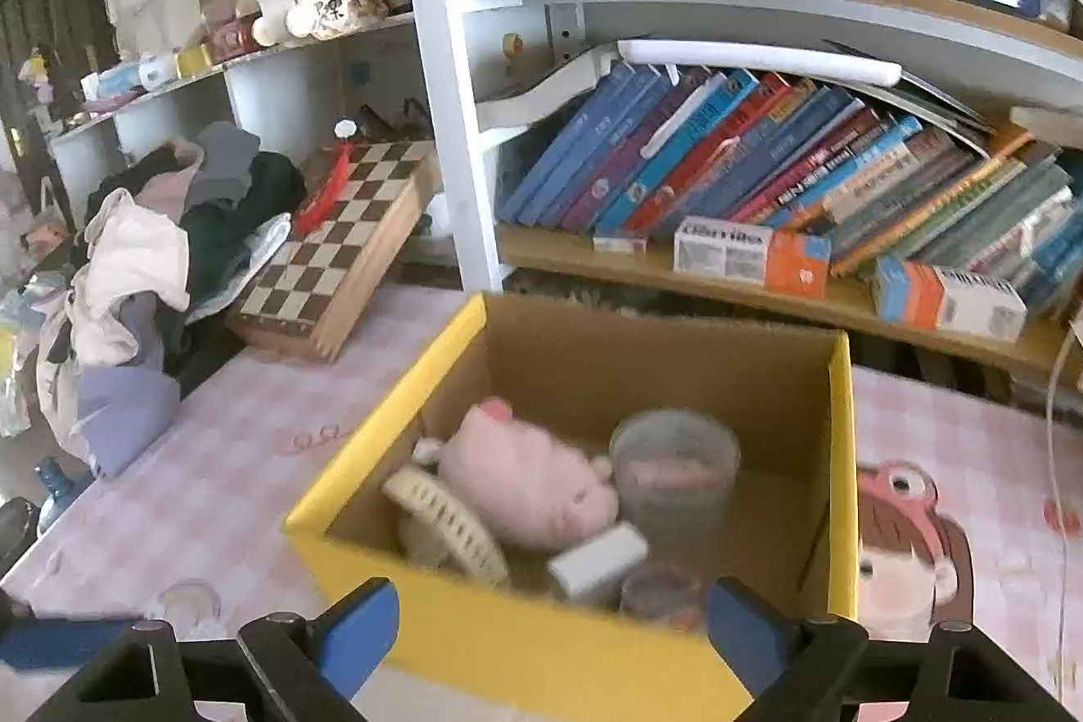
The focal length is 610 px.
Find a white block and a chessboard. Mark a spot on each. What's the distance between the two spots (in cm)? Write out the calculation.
White block: pixel (599, 561), depth ≈ 31.2 cm
Chessboard: pixel (341, 241), depth ≈ 57.1 cm
Offset across the image ≈ 35.5 cm
Depth offset = 57.1 − 31.2 = 25.9 cm
Total distance = √(offset across the image² + depth offset²) = √(35.5² + 25.9²) = 43.9 cm
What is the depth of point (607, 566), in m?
0.310
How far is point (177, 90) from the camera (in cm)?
86.9
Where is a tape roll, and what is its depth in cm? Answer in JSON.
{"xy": [459, 529], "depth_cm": 29.6}
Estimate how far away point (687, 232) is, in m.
0.536
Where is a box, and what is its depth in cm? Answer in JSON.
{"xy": [538, 659], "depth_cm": 24.1}
